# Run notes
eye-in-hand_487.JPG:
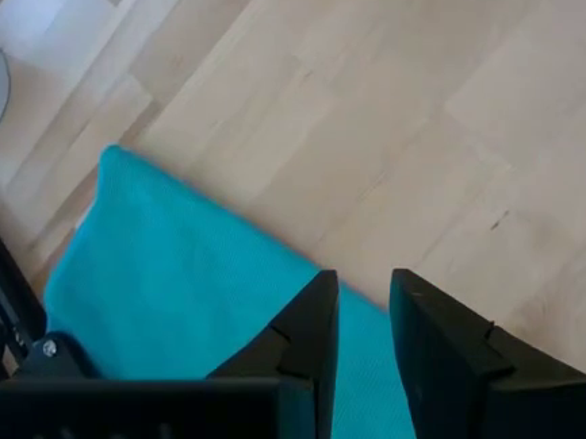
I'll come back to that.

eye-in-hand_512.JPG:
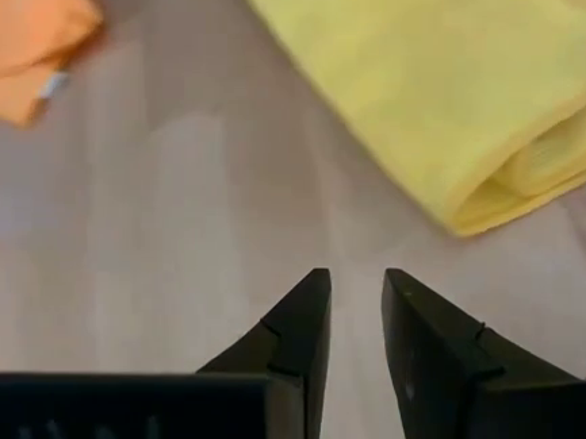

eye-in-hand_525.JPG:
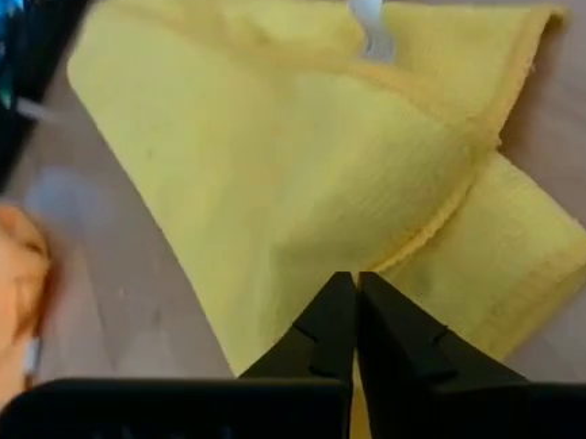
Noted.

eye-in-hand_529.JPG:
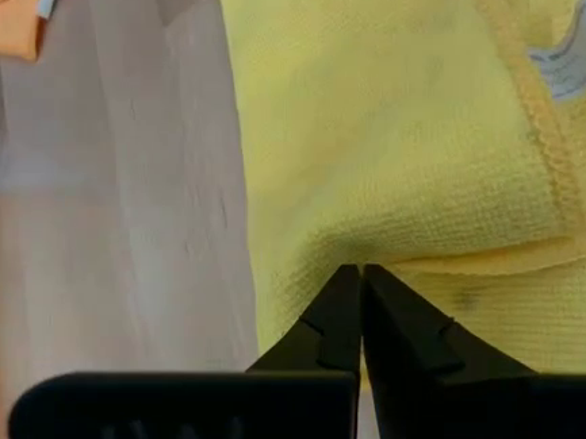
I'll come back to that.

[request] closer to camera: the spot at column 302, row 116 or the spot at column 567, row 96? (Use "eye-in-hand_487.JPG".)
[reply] The spot at column 567, row 96
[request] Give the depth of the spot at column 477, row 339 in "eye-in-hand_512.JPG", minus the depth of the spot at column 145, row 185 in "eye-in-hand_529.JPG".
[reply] -14.0 cm
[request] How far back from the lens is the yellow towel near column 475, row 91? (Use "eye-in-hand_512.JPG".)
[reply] 17.1 cm
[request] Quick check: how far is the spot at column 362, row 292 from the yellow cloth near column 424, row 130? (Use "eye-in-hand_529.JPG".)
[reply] 4.4 cm
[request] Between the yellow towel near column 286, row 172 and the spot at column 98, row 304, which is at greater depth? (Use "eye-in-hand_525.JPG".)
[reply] The spot at column 98, row 304
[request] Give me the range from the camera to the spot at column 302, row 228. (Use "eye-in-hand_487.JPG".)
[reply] 24.5 cm
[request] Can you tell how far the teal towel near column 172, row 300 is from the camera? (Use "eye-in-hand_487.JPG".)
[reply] 26.8 cm
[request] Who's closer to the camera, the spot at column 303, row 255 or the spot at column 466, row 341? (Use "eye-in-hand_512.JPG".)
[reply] The spot at column 466, row 341
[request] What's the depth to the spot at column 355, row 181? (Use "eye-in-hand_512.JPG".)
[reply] 20.9 cm
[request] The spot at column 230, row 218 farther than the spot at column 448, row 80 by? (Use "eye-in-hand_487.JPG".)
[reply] 3.7 cm
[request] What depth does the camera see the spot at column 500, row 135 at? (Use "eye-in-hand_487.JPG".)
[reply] 20.7 cm
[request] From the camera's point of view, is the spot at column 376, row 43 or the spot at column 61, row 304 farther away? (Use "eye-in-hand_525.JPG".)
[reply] The spot at column 61, row 304
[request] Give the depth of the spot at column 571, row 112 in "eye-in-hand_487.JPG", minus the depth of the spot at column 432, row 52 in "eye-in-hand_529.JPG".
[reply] 7.9 cm
